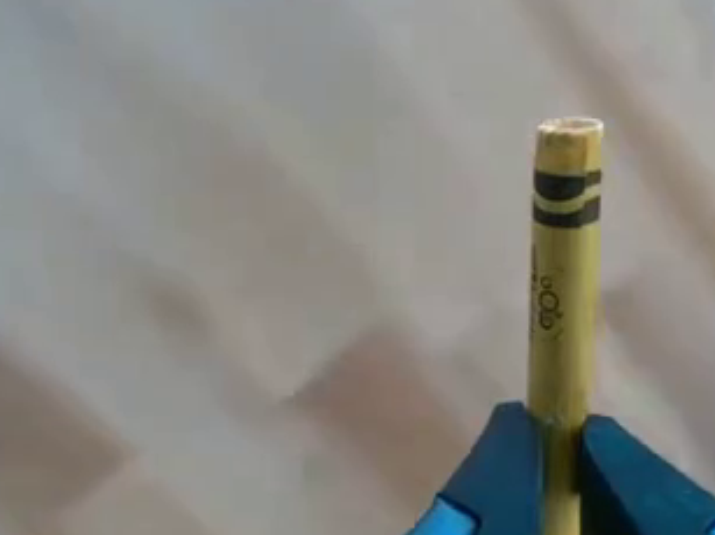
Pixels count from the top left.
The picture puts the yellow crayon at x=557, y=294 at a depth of 93mm.
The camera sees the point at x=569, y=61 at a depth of 235mm.
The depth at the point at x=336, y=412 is 240mm.
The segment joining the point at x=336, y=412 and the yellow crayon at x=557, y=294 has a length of 156mm.
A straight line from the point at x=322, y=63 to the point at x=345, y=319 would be 75mm long.
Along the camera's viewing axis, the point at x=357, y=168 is 231mm out.
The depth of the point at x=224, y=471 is 238mm.
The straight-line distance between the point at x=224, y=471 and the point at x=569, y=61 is 166mm.
